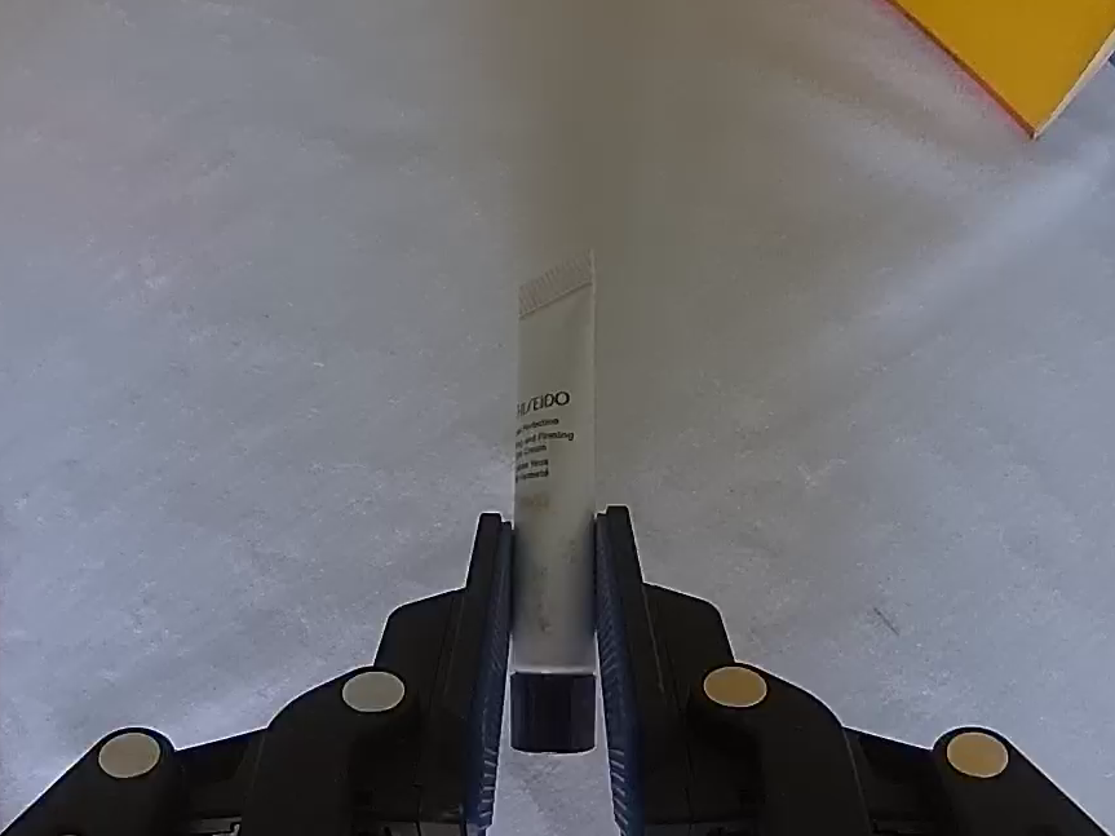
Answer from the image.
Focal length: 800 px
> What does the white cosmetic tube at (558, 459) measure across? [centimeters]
About 1.3cm.
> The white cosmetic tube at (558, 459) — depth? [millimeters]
About 127mm.
